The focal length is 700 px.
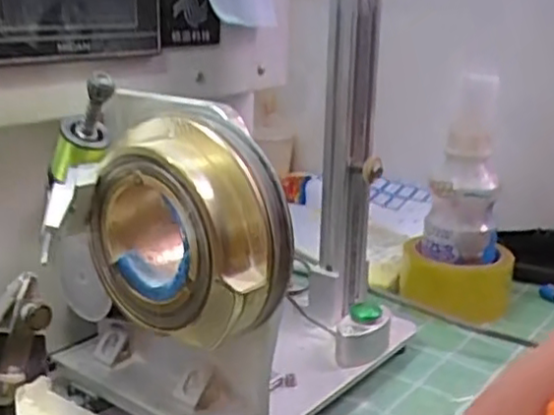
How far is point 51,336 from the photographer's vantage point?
499 millimetres

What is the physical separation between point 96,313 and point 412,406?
22.2 centimetres

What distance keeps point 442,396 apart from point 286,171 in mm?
556

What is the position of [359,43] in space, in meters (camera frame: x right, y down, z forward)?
(0.059, -0.117, 0.499)

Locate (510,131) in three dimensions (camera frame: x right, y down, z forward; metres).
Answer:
(0.254, -0.083, 0.764)

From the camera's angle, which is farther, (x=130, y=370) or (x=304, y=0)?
(x=304, y=0)

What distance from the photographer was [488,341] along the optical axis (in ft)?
1.829

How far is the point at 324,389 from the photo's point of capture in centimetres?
45.7

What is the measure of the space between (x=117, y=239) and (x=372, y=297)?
276mm

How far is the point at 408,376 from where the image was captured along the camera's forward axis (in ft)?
1.705

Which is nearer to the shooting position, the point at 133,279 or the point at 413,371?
the point at 133,279

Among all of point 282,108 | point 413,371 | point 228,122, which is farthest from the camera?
point 282,108

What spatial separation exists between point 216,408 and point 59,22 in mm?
231

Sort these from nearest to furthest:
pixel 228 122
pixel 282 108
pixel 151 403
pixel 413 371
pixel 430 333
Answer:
pixel 228 122 < pixel 151 403 < pixel 413 371 < pixel 430 333 < pixel 282 108

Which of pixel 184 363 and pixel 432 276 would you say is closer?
pixel 184 363

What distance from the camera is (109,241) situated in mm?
359

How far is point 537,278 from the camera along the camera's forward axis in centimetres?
66.8

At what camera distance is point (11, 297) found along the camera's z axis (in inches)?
11.33

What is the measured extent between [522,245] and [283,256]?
45.0 centimetres

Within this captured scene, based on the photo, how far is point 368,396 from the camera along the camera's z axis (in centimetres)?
49.0

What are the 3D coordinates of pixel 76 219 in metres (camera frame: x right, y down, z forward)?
(-0.104, 0.006, 0.361)

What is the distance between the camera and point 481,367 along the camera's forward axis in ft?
1.724

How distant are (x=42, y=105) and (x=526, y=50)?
21.03 inches
